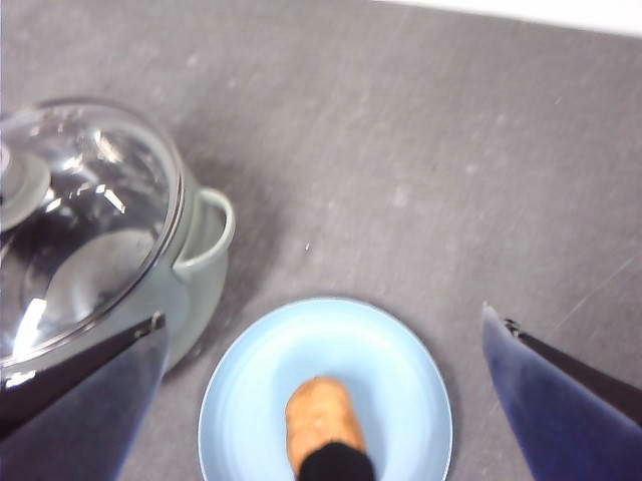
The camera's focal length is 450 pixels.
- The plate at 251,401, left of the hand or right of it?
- For the plate at 251,401, it's left.
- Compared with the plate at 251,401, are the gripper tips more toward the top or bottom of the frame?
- The gripper tips are nearer the top of the frame than the plate at 251,401.
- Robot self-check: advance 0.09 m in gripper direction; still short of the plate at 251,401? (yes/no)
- yes
